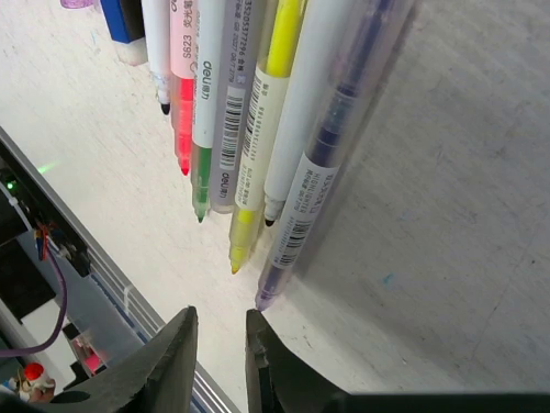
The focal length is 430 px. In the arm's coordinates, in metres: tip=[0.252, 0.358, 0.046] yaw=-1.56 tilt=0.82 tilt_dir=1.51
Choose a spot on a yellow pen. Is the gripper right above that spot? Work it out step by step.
Yellow pen: pixel (280, 30)
Spot straight below the gripper: (265, 284)
Gap right in the picture: about 0.002 m
Gap up in the picture: about 0.088 m
Picture right, in the arm's axes = (cos(yaw), sin(yaw)) = (cos(-1.56), sin(-1.56)) = (0.011, -1.000)
Picture up, in the arm's axes = (-sin(yaw), cos(yaw)) = (1.000, 0.011)
Move = gap right * picture right + gap up * picture up = 0.002 * (0.011, -1.000) + 0.088 * (1.000, 0.011) = (0.088, -0.001) m
Target = tip + move = (0.252, 0.358) + (0.088, -0.001) = (0.340, 0.357) m
Length of the move = sqrt(0.088^2 + (-0.001)^2) = 0.088 m
Lined up (within 0.02 m)? 0.088 >= 0.02, so no
